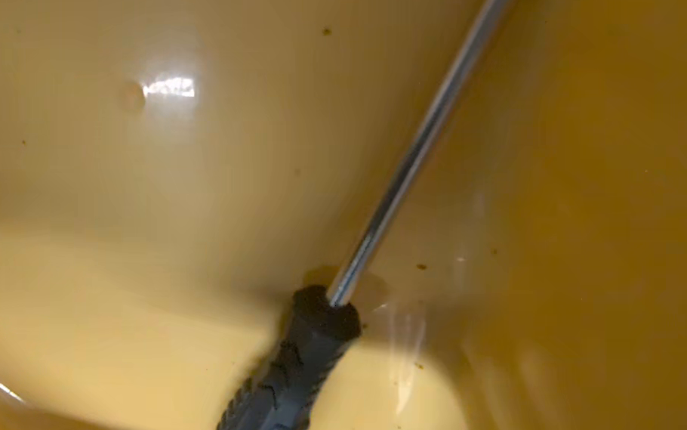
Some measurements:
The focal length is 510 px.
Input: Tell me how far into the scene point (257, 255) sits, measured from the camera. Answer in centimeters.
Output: About 12.2 cm.
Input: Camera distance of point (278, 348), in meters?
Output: Looks like 0.133 m.
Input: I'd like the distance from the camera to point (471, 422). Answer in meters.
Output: Estimated at 0.131 m.
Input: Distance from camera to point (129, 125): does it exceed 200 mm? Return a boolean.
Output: false
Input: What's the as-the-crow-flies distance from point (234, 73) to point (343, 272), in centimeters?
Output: 5.0 cm
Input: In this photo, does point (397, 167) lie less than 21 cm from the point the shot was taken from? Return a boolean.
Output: true
